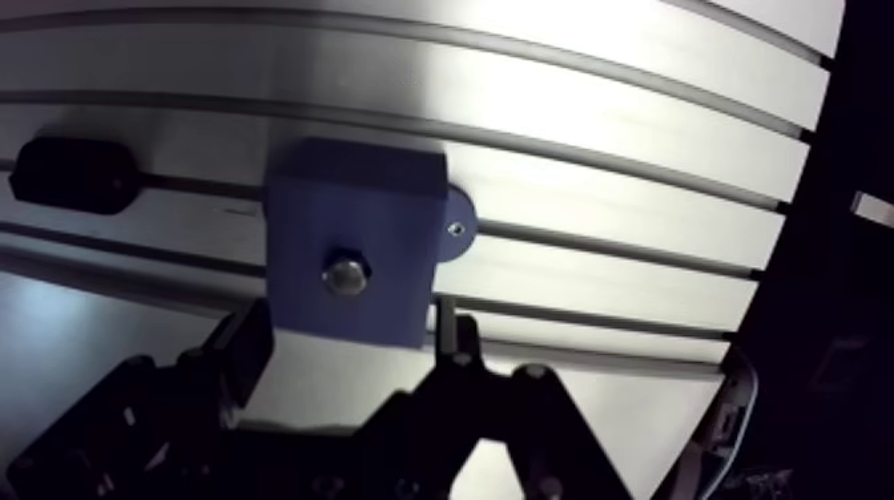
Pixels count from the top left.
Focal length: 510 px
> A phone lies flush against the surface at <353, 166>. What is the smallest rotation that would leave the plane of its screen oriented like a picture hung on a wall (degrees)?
0
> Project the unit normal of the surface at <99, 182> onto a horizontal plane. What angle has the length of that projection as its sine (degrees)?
12
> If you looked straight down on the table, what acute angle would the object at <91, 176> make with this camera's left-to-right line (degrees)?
10
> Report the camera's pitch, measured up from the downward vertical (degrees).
26
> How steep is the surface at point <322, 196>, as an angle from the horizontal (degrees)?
5
